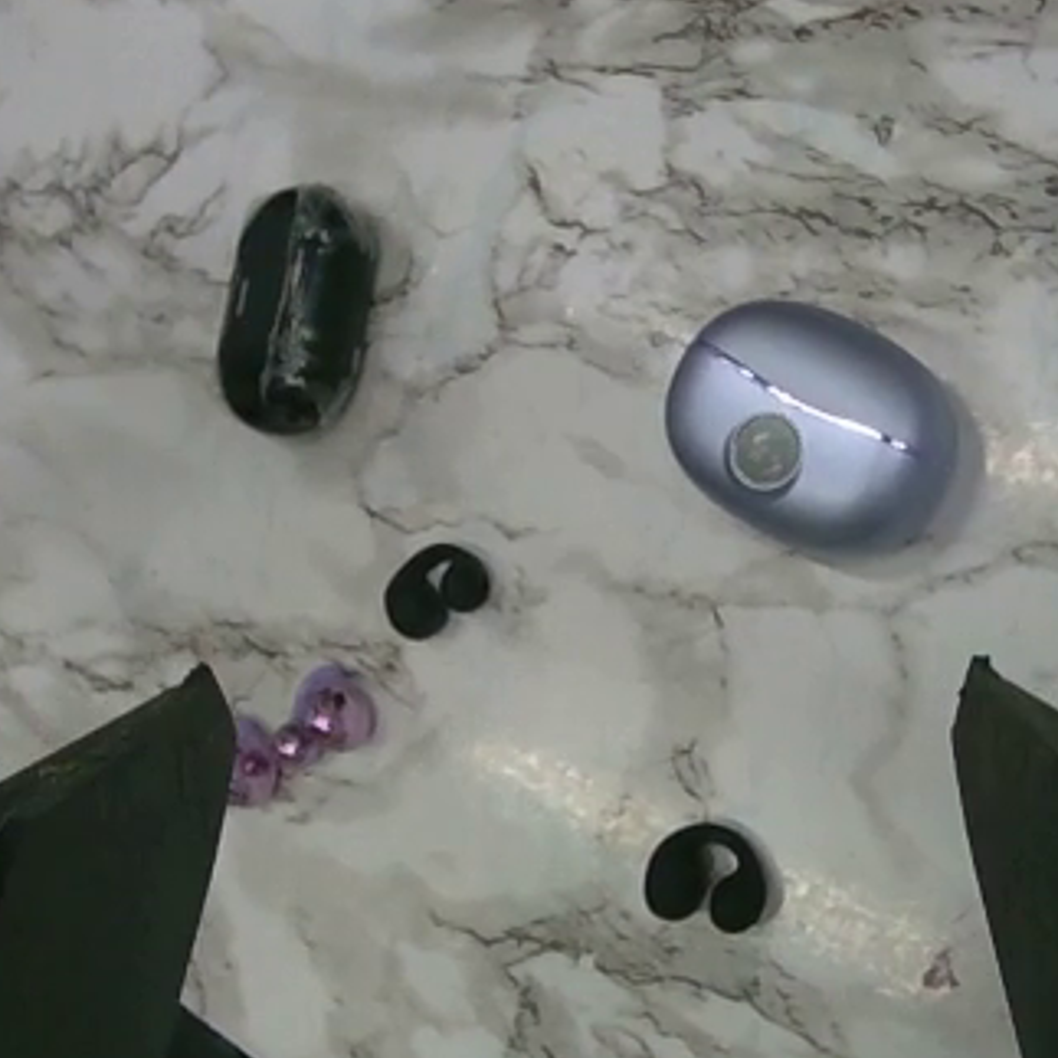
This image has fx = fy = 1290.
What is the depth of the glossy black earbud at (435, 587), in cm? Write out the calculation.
Actual size ≈ 2.7 cm
Edge pixels: (387, 616), (480, 561)
Size in the image = sqrt((480 - 387)^2 + (616 - 561)^2) = 108 px
Distance = focal length * actual size / size in the image = 1290 * 2.7 / 108 = 32.3 cm
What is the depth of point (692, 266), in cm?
30.7
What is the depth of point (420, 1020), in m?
0.32
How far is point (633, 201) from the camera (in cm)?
31.6
